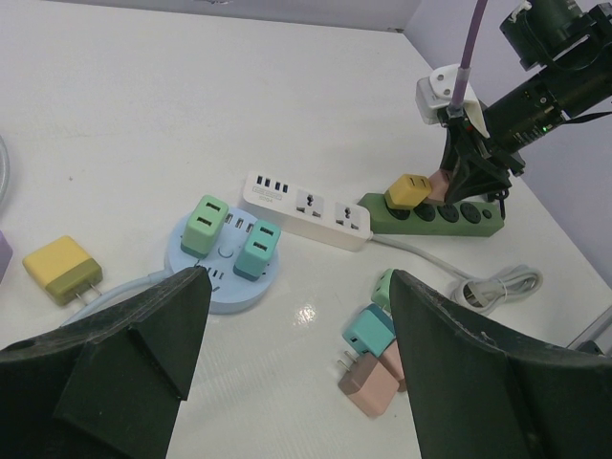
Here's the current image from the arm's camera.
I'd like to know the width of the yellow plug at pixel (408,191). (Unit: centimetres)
5.6
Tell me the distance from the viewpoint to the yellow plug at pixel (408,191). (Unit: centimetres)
45.3
